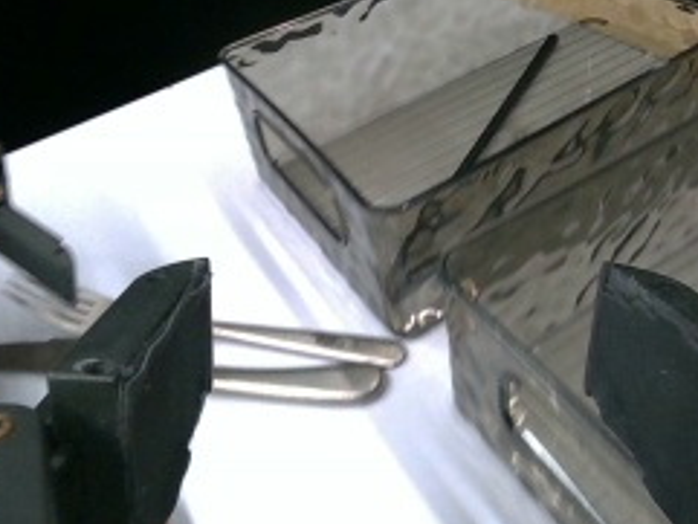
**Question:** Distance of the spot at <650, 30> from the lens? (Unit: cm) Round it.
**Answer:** around 39 cm

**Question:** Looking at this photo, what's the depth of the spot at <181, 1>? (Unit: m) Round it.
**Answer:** around 0.73 m

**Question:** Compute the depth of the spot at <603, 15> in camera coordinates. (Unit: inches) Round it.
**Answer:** around 16 in

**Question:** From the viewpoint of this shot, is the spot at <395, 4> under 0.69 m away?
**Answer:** yes

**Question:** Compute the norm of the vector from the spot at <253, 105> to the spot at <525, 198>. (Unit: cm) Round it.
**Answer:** around 13 cm

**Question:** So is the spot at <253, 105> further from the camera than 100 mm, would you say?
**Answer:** yes

